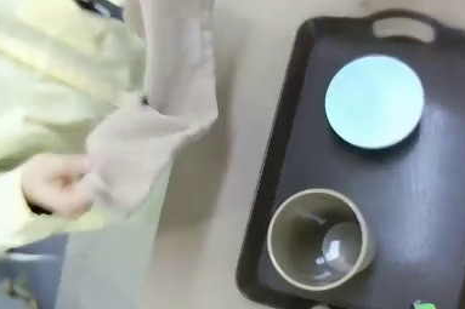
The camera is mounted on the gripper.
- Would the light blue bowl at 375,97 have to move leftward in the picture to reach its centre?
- Yes.
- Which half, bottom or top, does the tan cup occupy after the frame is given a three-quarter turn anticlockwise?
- Bottom.
